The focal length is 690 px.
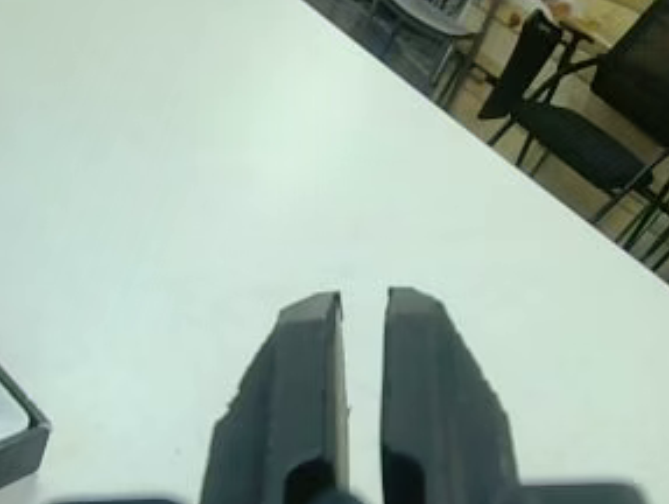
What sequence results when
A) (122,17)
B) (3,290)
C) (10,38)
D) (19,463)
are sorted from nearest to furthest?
1. (19,463)
2. (3,290)
3. (10,38)
4. (122,17)

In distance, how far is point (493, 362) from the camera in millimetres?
368

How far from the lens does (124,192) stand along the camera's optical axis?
34.4cm

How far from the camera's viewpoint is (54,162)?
0.340 metres

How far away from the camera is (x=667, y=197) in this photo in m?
2.546

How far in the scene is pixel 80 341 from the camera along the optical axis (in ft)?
0.840

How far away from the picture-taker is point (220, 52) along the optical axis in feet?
1.788

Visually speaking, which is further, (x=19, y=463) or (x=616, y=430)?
(x=616, y=430)

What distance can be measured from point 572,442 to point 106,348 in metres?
0.231

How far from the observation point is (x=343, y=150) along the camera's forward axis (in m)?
0.505

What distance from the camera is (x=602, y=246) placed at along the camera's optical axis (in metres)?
0.601

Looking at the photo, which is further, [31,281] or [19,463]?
[31,281]

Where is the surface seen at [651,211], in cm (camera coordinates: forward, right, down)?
(248.4, 114.0, -14.6)

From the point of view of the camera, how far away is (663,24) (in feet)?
8.128

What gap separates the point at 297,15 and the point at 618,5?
2.526m

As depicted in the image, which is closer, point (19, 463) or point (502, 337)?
point (19, 463)

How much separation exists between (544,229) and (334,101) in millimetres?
198

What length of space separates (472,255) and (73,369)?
28.8cm

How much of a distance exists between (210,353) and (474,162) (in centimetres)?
39.7

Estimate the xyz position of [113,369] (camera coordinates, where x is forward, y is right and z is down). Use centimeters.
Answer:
(25.1, -8.1, 4.3)

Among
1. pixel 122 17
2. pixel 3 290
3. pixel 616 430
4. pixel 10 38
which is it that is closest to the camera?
pixel 3 290

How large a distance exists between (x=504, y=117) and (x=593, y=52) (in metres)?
0.420

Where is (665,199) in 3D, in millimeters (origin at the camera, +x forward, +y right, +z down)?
(2540, 1216, -191)
